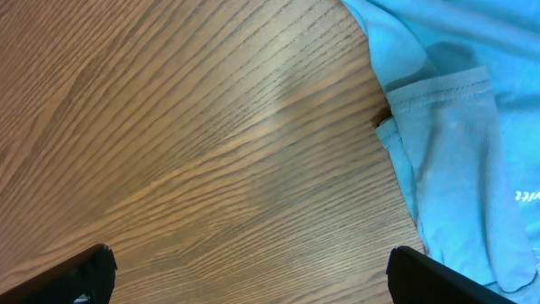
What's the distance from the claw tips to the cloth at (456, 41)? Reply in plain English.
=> That's about 181 millimetres.
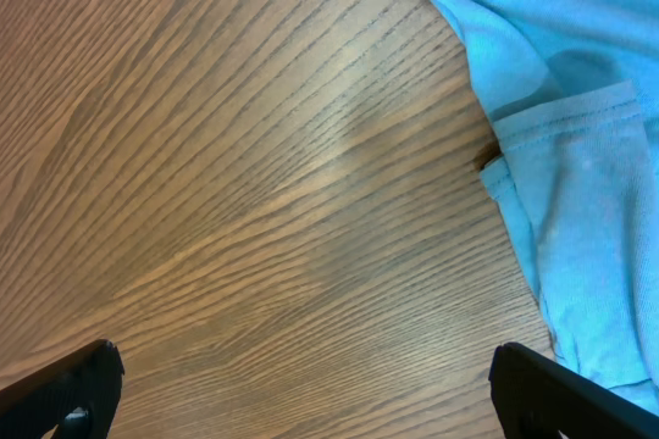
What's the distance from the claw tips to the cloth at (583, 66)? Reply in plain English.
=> That's about 180 millimetres.
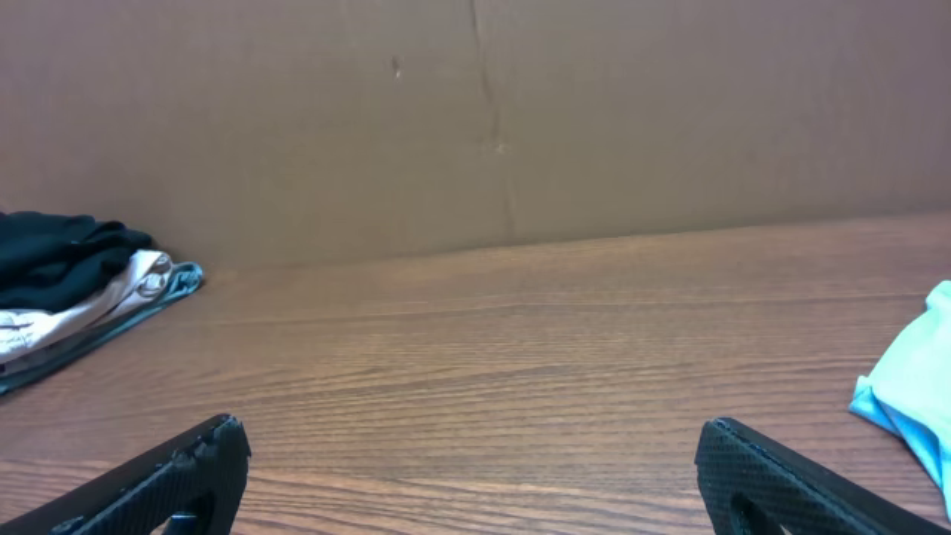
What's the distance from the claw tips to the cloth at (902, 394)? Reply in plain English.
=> That's about 330 millimetres.
